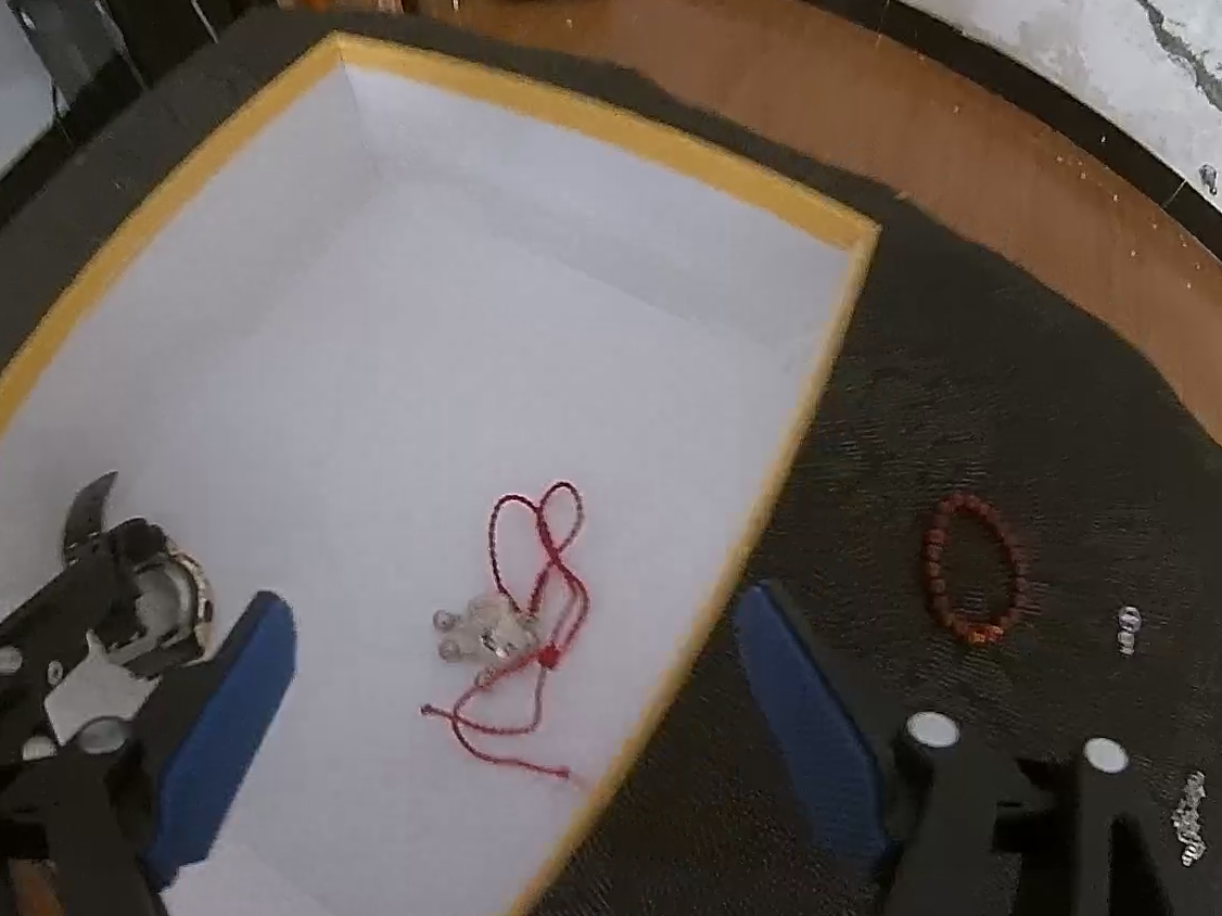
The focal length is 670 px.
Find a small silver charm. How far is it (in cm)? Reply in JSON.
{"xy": [491, 632], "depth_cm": 25.1}
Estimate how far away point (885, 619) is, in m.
0.246
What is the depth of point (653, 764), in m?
0.230
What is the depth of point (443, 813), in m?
0.224
